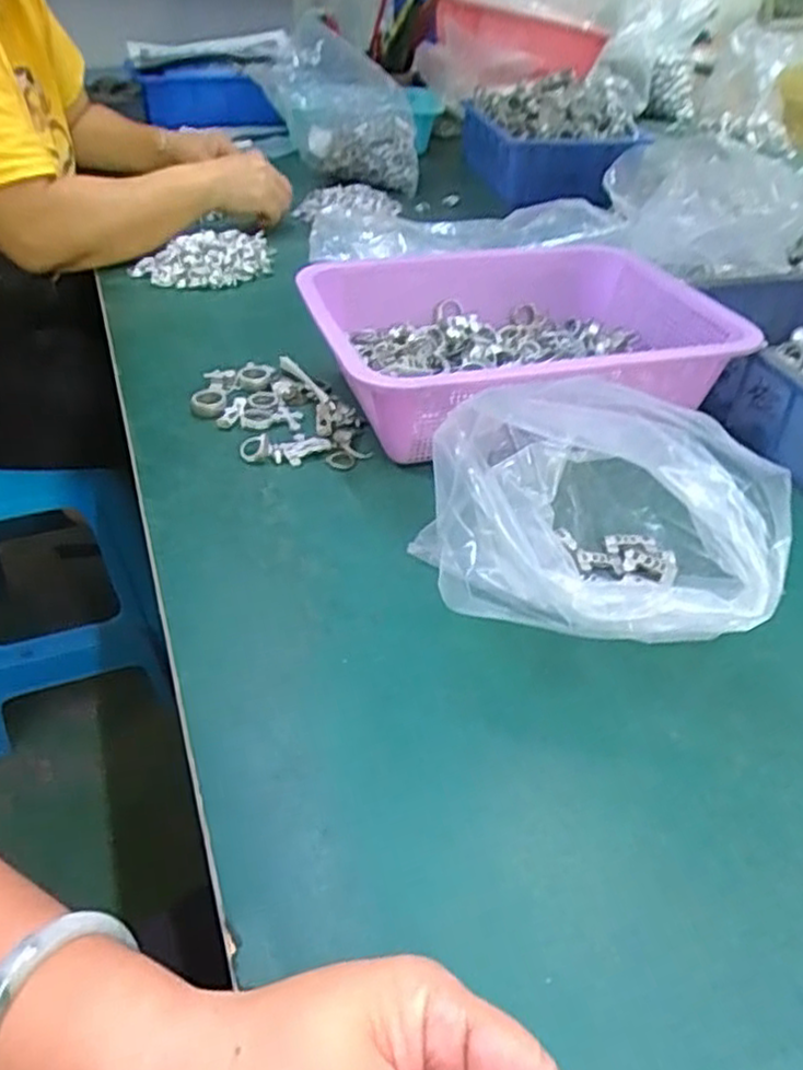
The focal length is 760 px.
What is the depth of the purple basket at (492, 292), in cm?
60.9
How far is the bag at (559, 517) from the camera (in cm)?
40.7
